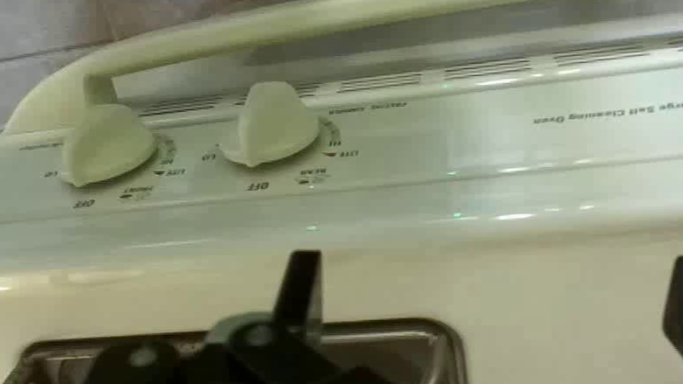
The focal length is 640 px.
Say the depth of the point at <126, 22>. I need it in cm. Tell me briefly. Looking through the camera, the point at <126, 22> is about 85.6 centimeters away.
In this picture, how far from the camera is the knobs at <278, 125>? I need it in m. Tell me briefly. The depth of the knobs at <278, 125> is 0.320 meters.
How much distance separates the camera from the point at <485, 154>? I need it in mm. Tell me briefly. The camera is separated from the point at <485, 154> by 297 millimeters.
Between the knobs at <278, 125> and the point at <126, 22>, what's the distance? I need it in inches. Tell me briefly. Straight-line distance, the knobs at <278, 125> to the point at <126, 22>: 24.3 inches.
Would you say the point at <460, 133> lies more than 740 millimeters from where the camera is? No.
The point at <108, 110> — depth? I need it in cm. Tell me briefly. The point at <108, 110> lies at roughly 35.7 centimeters from the camera.
